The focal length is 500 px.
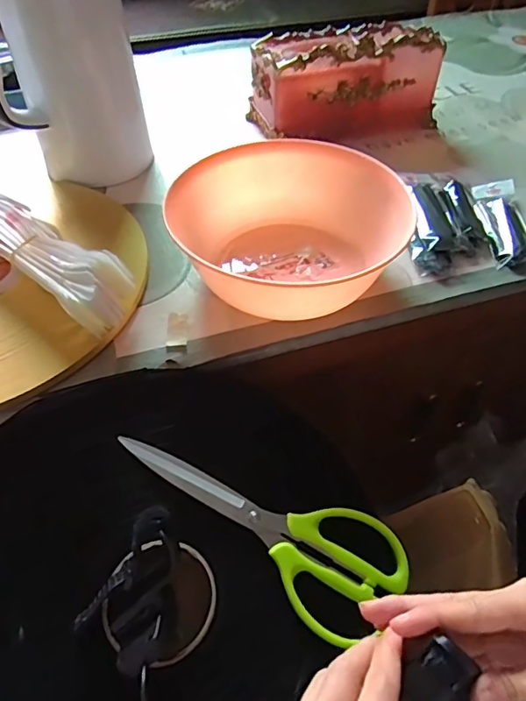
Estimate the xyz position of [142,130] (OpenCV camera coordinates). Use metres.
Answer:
(-0.165, -0.301, 0.684)

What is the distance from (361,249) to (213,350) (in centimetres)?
20.7

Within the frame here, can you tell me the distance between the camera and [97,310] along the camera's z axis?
1.479 ft

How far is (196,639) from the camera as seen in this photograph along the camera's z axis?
1.165 feet

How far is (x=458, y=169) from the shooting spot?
0.687m

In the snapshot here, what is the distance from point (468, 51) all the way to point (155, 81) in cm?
62.5

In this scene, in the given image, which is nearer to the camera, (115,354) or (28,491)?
(28,491)

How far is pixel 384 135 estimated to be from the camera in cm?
76.7

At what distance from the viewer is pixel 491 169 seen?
683mm

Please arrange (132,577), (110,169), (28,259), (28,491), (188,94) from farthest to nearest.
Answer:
(188,94)
(110,169)
(28,259)
(28,491)
(132,577)

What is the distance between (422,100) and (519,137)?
0.518ft

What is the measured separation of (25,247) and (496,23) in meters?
1.120

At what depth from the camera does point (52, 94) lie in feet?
1.957

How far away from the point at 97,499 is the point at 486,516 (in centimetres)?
32.2

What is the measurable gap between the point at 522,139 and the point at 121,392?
2.273 ft

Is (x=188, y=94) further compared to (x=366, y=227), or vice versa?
(x=188, y=94)

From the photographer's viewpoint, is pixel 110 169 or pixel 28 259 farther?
pixel 110 169

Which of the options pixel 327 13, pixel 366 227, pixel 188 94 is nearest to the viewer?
pixel 366 227

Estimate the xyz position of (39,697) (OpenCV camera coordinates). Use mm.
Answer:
(-146, 228, 327)

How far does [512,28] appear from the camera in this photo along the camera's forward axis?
40.97 inches

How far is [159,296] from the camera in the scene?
1.768ft

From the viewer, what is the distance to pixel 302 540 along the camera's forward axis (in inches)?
15.38

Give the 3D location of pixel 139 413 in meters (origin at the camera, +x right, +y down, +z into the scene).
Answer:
(-0.104, 0.053, 0.421)
